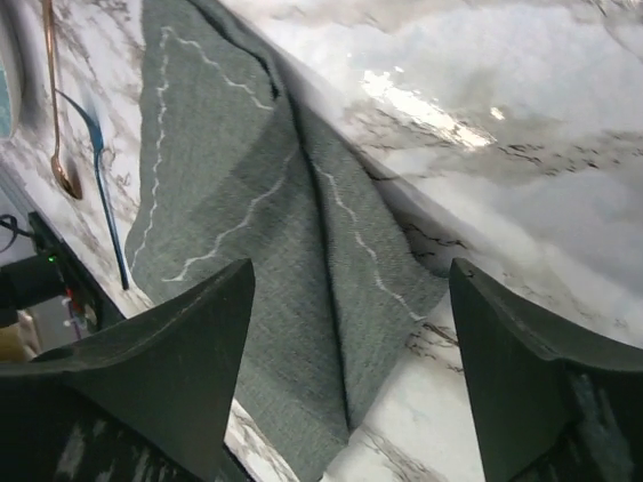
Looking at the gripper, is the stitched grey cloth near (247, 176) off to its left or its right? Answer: left
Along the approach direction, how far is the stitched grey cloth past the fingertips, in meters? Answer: 0.059
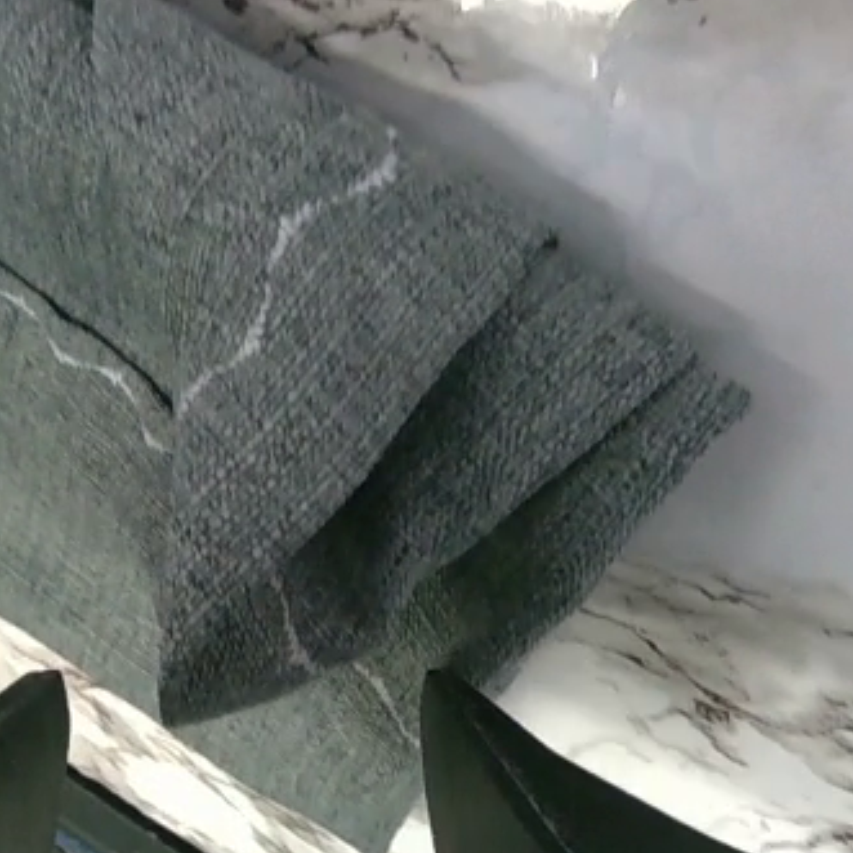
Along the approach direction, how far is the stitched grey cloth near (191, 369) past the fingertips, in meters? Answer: 0.007
